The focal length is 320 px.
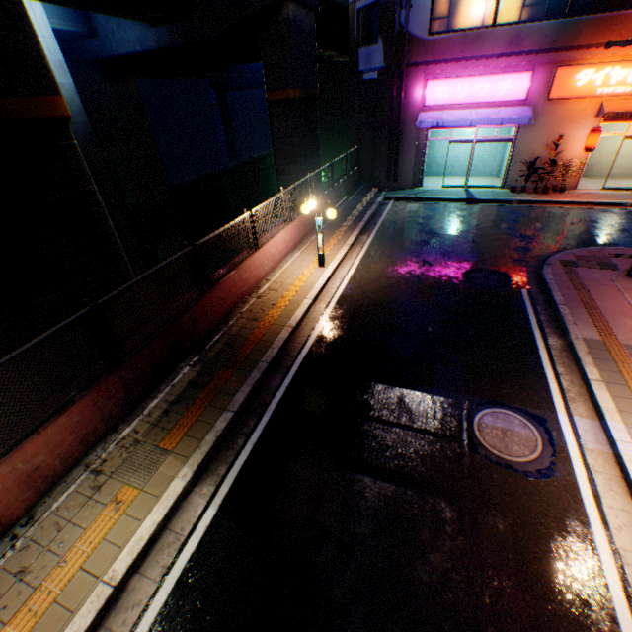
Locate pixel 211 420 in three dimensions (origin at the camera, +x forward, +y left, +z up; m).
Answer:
(5.87, 1.93, -1.93)

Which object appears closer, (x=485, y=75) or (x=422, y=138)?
(x=485, y=75)

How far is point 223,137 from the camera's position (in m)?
56.3

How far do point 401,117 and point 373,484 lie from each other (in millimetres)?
17778

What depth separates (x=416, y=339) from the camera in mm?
7715

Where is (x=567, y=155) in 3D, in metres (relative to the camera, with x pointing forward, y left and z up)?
(15.50, -12.33, 7.87)

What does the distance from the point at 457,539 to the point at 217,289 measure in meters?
6.91

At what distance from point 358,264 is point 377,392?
5962mm

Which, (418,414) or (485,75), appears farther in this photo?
(485,75)

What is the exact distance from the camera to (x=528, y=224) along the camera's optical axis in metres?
13.4

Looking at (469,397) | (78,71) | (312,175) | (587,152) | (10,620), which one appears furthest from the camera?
(78,71)

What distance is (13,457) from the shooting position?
4.38 m

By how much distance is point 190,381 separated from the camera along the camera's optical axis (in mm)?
6723

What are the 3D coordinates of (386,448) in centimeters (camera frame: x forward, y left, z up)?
(540, -121, -227)

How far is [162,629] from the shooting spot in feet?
12.2

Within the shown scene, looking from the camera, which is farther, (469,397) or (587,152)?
(587,152)

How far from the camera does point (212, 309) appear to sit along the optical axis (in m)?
8.02

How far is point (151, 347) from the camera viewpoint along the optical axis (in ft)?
20.9

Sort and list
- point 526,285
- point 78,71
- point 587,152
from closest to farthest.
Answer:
point 526,285 → point 587,152 → point 78,71

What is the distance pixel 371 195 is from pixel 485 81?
7.08 m

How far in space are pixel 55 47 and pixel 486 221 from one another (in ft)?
65.2

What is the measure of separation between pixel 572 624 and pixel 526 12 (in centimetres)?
2035

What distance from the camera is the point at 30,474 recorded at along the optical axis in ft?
15.1
